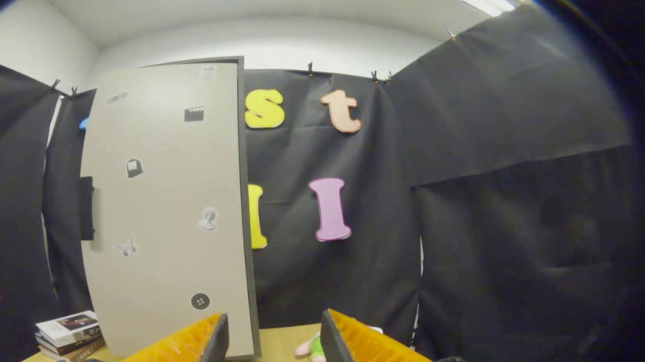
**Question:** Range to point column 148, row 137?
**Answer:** 392mm.

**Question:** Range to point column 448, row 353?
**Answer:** 782mm.

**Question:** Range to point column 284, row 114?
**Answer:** 1082mm.

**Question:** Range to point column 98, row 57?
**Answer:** 1065mm.

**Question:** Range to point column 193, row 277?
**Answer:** 371mm.

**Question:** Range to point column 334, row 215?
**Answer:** 1003mm.

